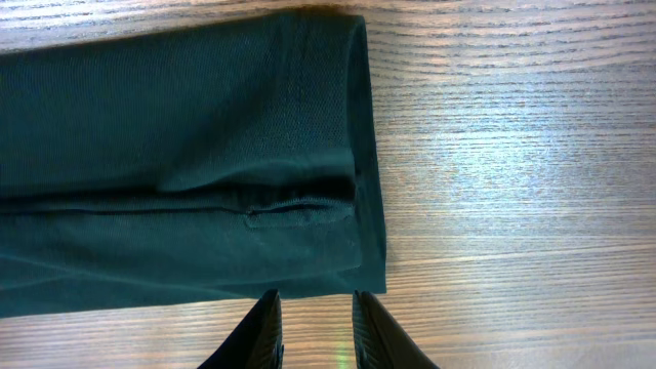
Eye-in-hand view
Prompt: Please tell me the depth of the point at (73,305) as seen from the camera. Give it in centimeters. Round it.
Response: The point at (73,305) sits about 22 cm away.

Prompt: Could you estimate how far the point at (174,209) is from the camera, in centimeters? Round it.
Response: I'd estimate 17 cm.

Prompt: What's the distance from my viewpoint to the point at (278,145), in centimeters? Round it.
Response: That's 14 cm.

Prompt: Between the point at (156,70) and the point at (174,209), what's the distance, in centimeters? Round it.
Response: Roughly 7 cm in a straight line.

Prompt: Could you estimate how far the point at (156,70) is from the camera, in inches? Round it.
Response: Around 5 in.

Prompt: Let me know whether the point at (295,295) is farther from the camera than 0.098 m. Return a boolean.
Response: True

